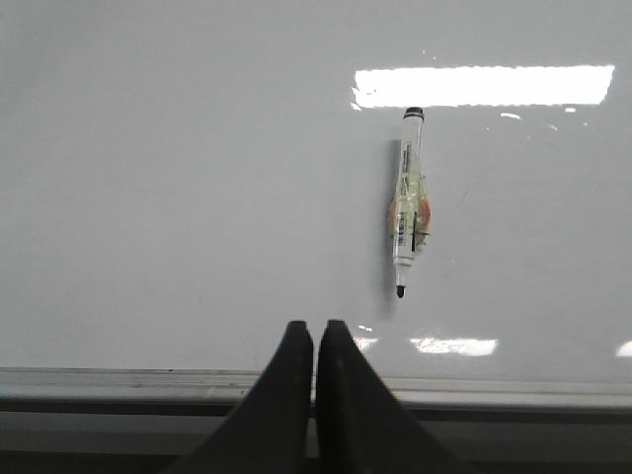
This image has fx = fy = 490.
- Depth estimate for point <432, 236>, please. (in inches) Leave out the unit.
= 14.0
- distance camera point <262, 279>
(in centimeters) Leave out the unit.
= 34.1
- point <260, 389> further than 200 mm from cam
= no
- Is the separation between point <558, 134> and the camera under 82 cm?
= yes
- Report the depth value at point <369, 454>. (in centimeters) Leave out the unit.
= 6.5
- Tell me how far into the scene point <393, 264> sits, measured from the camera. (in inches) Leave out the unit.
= 13.7
